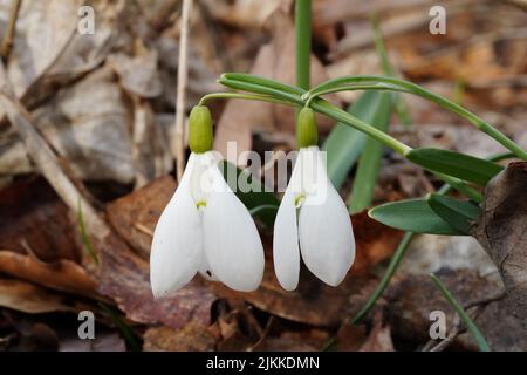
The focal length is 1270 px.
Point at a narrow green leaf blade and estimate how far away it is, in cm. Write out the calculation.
Location: (370, 161)
Edge pixels: (356, 212), (388, 93)
Span in the image = √((388 - 356)² + (212 - 93)²) = 123 px
True span ≈ 3.0 cm
Depth = focal length × true span / span in the image = 1270 × 3.0 / 123 = 31.0 cm
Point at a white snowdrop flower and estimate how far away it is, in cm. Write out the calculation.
Location: (204, 225)
Edge pixels: (199, 106), (206, 277)
Span in the image = √((206 - 199)² + (277 - 106)²) = 171 px
True span ≈ 2.9 cm
Depth = focal length × true span / span in the image = 1270 × 2.9 / 171 = 21.5 cm
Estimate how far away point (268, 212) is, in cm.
26.5
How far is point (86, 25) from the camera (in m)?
0.335
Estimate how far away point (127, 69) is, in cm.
35.1
